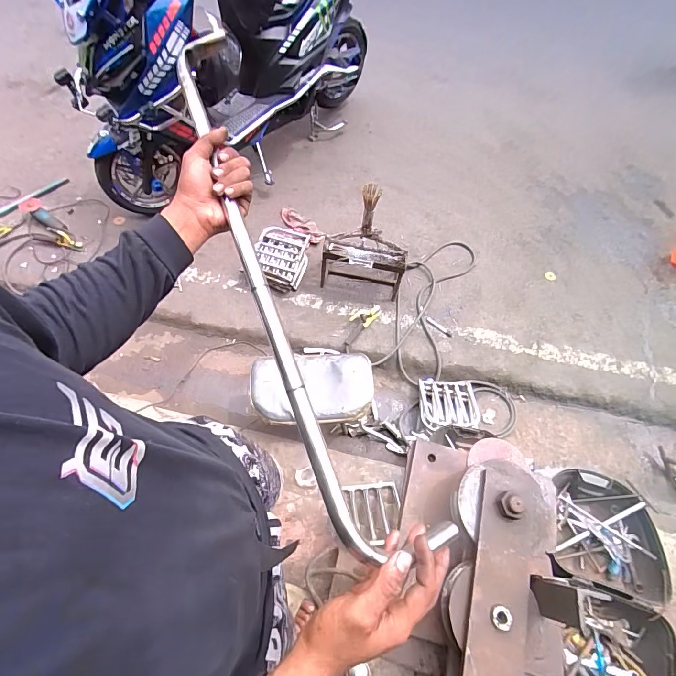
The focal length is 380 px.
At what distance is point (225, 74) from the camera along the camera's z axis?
1898mm

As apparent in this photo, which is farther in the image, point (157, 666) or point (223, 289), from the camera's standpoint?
point (223, 289)

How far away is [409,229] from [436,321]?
23.60 inches

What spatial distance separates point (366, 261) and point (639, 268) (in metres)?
1.579

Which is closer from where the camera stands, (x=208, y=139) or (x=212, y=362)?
(x=208, y=139)

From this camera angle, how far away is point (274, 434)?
154.6 centimetres

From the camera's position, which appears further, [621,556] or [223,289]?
[223,289]

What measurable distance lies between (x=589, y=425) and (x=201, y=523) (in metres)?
1.932

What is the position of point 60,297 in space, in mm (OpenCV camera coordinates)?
(-302, -44, 408)

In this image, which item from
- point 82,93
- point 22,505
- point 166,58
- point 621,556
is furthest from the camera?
point 82,93

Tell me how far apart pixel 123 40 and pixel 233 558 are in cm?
189.1

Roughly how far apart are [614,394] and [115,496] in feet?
6.840

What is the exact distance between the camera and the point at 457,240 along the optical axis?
2.122m

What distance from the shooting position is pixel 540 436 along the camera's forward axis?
1.693 m

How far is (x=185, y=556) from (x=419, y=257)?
1963 millimetres

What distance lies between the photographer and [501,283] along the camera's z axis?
6.531 feet

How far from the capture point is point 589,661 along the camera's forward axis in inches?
45.22

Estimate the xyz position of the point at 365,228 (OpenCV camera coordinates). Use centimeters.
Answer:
(13.2, -53.5, 183.2)

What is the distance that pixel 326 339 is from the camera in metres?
1.840

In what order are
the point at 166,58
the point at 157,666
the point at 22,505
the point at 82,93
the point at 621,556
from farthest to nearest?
1. the point at 82,93
2. the point at 166,58
3. the point at 621,556
4. the point at 157,666
5. the point at 22,505

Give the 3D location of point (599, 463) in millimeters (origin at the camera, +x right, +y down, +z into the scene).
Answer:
(1141, 550, 1640)

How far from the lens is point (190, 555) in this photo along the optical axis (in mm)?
264

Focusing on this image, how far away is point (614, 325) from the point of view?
1906mm
